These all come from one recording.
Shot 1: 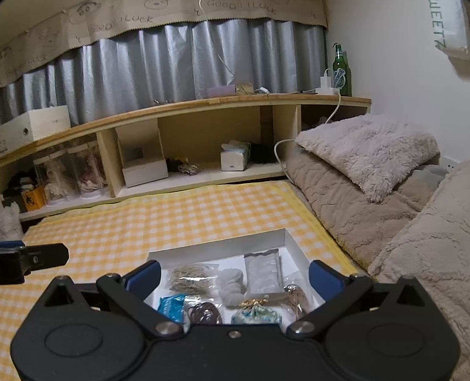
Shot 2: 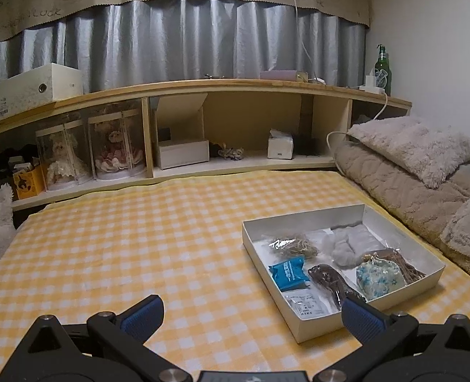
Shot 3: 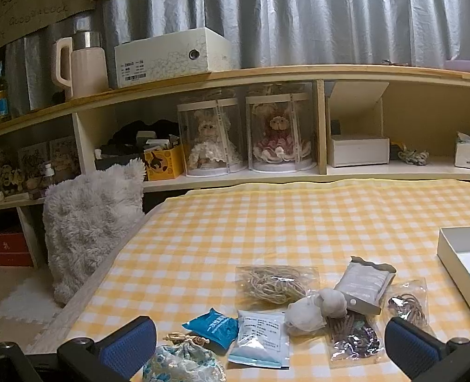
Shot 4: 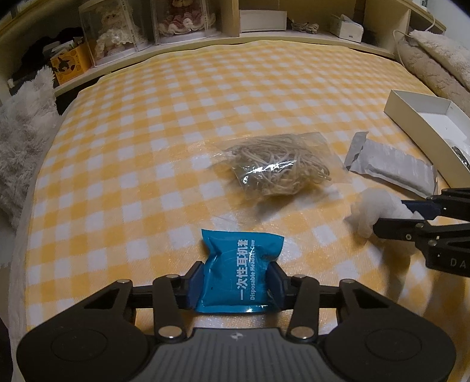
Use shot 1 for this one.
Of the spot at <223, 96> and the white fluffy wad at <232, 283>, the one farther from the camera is the spot at <223, 96>.
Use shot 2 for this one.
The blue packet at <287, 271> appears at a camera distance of 42.6 cm.
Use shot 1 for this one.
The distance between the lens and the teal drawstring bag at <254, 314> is 31.9 cm.
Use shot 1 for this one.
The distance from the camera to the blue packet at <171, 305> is 36.2 cm.
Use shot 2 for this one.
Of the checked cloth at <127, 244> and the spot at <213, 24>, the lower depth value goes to the checked cloth at <127, 244>.
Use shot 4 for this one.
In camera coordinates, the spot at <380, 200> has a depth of 16.4 cm.
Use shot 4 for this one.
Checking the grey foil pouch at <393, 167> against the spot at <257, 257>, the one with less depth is the spot at <257, 257>.
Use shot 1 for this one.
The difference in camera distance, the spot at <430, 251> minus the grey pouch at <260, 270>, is -15.2 cm.
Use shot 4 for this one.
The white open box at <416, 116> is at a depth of 26.2 cm.
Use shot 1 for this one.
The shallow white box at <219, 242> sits 48.6 cm from the camera.
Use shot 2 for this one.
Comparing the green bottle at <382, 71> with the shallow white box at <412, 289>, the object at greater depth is the green bottle.
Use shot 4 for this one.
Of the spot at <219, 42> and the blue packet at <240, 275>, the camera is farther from the spot at <219, 42>.
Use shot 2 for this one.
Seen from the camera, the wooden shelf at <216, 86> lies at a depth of 75.5 cm.
